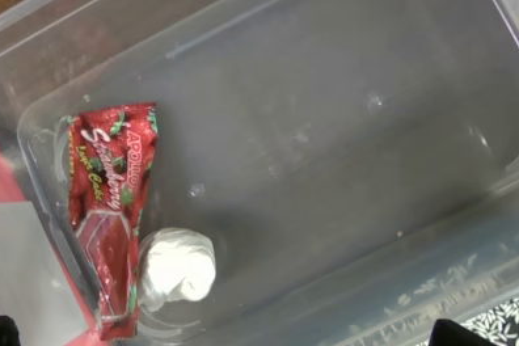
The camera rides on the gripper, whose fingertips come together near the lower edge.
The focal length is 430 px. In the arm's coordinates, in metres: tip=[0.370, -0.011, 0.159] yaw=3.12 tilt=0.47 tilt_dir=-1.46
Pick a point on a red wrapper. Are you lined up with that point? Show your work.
Red wrapper: at (114, 131)
Where the gripper would land: (241, 249)
Offset right in the picture ≈ -0.077 m
Offset up in the picture ≈ 0.071 m
Picture right, in the arm's axes = (cos(yaw), sin(yaw)) = (cos(3.12), sin(3.12)) = (-1.000, 0.022)
Picture up, in the arm's axes = (-sin(yaw), cos(yaw)) = (-0.022, -1.000)
Move = offset right × picture right + offset up × picture up = -0.077 × (-1.000, 0.022) + 0.071 × (-0.022, -1.000) = (0.075, -0.073) m
Goal = tip + move = (0.370, -0.011) + (0.075, -0.073) = (0.445, -0.084) m
Length of the move = √(0.075² + (-0.073)²) = 0.105 m
Lined up (within 0.02 m)? 0.105 ≥ 0.02, so no
